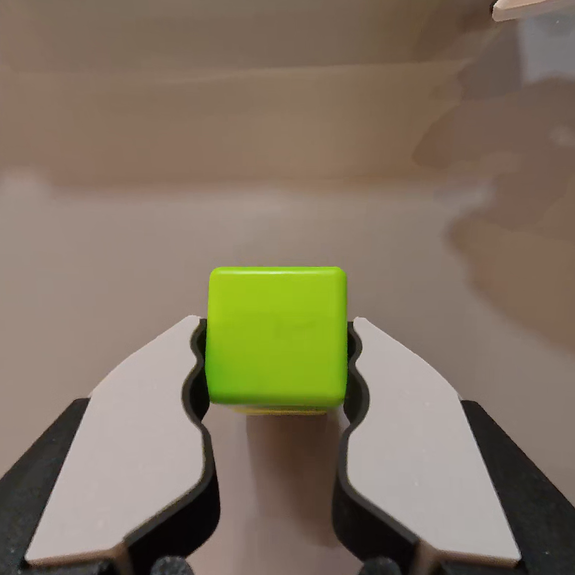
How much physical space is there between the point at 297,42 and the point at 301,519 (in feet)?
0.828

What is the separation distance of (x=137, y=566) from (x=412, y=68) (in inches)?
10.30

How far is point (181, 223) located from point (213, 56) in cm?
9.7

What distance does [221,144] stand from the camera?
0.233 meters

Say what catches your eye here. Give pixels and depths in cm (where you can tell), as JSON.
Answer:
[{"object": "yellow cube", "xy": [278, 412]}, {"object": "table", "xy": [218, 13], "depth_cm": 25.4}, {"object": "lime green cube", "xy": [276, 339], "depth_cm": 11.4}]

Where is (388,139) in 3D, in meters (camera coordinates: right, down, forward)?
(0.054, -0.075, 0.233)

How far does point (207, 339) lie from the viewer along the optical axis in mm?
117

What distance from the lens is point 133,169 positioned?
23.0 cm

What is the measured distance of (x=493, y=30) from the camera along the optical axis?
0.249 metres

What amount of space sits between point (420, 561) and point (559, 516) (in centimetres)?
2.5

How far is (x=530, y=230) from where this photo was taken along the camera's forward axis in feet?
0.714

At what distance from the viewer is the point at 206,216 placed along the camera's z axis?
22.2 centimetres

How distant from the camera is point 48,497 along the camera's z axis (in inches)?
2.54

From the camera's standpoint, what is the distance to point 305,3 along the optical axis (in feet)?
0.838

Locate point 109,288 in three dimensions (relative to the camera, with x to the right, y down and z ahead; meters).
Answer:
(-0.093, 0.003, 0.212)
